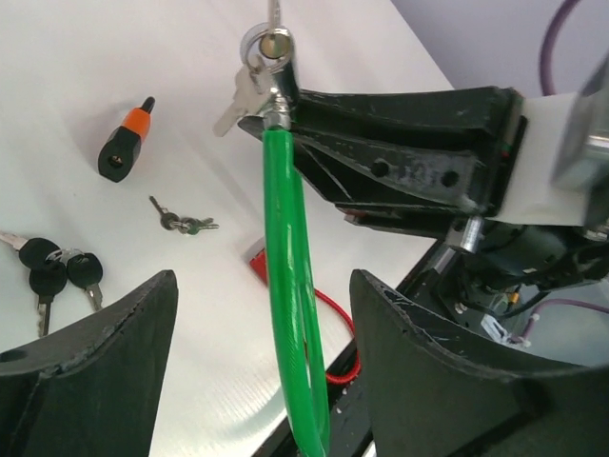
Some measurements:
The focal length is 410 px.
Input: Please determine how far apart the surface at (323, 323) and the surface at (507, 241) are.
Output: 0.176 m
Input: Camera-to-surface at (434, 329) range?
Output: 0.094 m
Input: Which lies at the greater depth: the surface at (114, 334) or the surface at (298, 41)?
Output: The surface at (298, 41)
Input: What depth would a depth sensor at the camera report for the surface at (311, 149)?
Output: 0.219 m
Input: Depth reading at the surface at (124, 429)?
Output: 0.091 m
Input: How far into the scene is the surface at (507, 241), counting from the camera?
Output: 0.252 m
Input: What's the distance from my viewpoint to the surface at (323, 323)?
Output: 0.372 m
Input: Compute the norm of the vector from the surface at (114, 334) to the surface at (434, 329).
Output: 0.070 m
